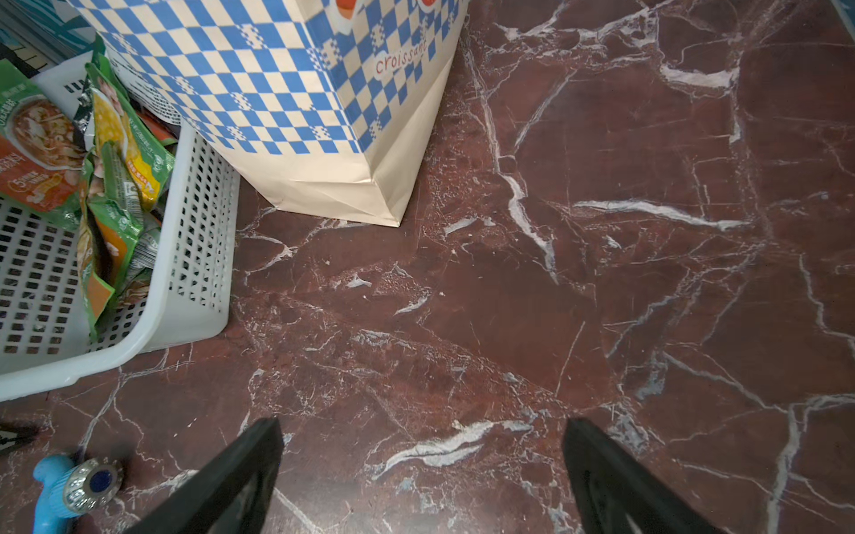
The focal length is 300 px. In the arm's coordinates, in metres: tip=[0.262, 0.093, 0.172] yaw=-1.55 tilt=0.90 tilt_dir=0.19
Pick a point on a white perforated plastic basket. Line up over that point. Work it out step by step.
White perforated plastic basket: pixel (147, 332)
Spot straight below the gripper: (461, 418)
Error right in the picture ≈ -0.197 m
Error up in the picture ≈ 0.047 m
Picture right, in the arm's axes = (cos(yaw), sin(yaw)) = (cos(-1.55), sin(-1.55)) = (0.021, -1.000)
Picture up, in the arm's axes = (-sin(yaw), cos(yaw)) = (1.000, 0.021)
Move = error right * picture right + error up * picture up = -0.197 * (0.021, -1.000) + 0.047 * (1.000, 0.021) = (0.043, 0.198) m
New position = tip + move = (0.262, 0.093) + (0.043, 0.198) = (0.305, 0.291) m
Length of the move = sqrt(0.043^2 + 0.198^2) = 0.203 m
Lined up before the move (within 0.02 m)? 0.203 >= 0.02, so no
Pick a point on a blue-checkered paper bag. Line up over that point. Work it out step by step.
Blue-checkered paper bag: pixel (307, 84)
Spot straight below the gripper: (461, 418)
Error right in the picture ≈ -0.070 m
Error up in the picture ≈ 0.167 m
Picture right, in the arm's axes = (cos(yaw), sin(yaw)) = (cos(-1.55), sin(-1.55)) = (0.021, -1.000)
Picture up, in the arm's axes = (-sin(yaw), cos(yaw)) = (1.000, 0.021)
Move = error right * picture right + error up * picture up = -0.070 * (0.021, -1.000) + 0.167 * (1.000, 0.021) = (0.166, 0.074) m
New position = tip + move = (0.262, 0.093) + (0.166, 0.074) = (0.428, 0.167) m
Length of the move = sqrt(0.166^2 + 0.074^2) = 0.182 m
Lined up before the move (within 0.02 m)? 0.182 >= 0.02, so no
